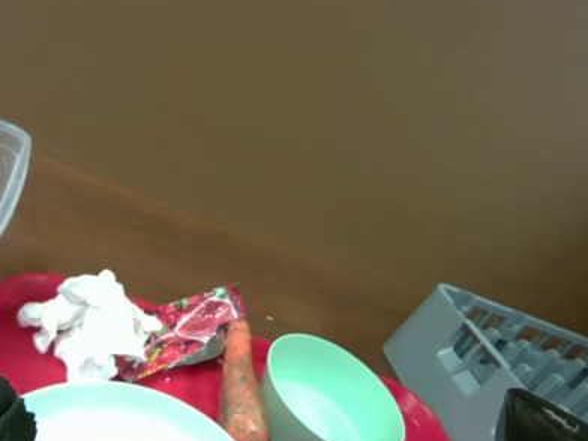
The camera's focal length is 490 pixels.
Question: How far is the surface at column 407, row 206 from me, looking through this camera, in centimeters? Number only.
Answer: 70.1

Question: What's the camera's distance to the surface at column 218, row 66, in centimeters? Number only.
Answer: 55.8

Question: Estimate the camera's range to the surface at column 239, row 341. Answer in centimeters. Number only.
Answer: 38.8

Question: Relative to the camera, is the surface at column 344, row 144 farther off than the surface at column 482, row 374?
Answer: Yep

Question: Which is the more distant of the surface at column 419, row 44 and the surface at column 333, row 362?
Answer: surface at column 419, row 44

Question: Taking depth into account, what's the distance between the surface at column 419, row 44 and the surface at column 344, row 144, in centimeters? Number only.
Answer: 14.6

